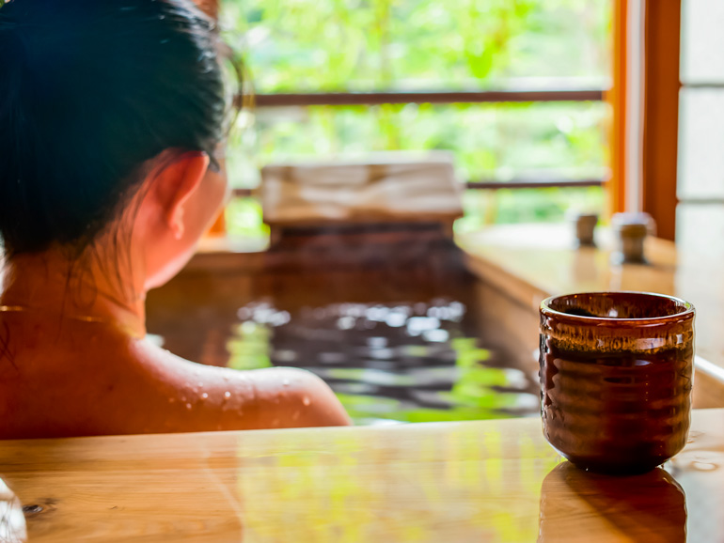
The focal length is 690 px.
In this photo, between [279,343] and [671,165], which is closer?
[279,343]

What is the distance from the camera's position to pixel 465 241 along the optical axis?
8.59 feet

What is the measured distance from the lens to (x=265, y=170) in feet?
8.77

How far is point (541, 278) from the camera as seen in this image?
1.75 metres

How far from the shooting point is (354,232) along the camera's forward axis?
262cm

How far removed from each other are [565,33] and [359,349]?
6732mm

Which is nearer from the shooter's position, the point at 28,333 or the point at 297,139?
the point at 28,333

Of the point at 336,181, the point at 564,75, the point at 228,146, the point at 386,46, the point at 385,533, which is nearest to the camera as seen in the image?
the point at 385,533

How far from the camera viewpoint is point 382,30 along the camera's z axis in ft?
21.7

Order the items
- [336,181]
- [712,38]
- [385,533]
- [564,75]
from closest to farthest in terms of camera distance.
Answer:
[385,533] → [336,181] → [712,38] → [564,75]

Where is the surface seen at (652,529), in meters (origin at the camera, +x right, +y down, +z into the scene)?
(0.21, 0.18, 0.49)

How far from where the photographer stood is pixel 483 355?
193 centimetres

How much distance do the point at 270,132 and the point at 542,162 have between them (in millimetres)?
3113

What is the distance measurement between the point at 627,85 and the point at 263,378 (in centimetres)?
349

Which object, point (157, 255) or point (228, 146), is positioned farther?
point (228, 146)

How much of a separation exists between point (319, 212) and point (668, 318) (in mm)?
2058

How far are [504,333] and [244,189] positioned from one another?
2.02 m

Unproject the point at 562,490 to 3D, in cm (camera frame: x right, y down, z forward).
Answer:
(16, 18, 55)

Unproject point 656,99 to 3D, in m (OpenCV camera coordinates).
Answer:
(1.57, -0.92, 3.68)

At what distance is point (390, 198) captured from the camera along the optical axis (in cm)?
262

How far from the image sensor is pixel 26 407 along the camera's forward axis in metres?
0.75

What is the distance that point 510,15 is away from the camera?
21.1 feet

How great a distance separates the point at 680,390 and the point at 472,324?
5.60 feet
